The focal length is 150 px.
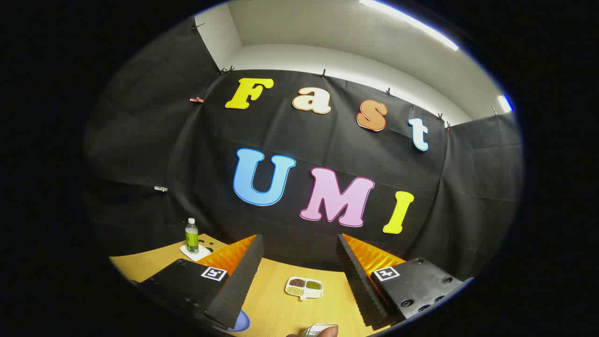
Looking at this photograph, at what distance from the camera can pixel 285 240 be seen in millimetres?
781

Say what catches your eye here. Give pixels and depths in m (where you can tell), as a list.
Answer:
- table [276, 304]
- sectioned dish [303, 287]: 0.500 m

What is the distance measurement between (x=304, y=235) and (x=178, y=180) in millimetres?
930

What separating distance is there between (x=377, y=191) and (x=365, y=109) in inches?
23.01

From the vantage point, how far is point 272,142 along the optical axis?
2.702ft

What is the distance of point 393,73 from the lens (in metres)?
0.875

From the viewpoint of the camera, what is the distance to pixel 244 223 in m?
0.795

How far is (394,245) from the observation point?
762 millimetres

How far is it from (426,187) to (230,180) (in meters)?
1.247

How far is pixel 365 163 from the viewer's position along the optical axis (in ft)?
2.634

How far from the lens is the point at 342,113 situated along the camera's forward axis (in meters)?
0.827

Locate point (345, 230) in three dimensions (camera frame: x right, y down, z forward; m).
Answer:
(0.231, 0.358, 0.778)

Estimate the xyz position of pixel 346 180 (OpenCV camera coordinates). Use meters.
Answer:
(0.229, 0.038, 0.797)

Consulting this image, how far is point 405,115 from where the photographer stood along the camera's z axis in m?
0.820

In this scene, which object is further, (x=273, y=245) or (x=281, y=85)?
(x=281, y=85)

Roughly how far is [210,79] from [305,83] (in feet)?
2.675
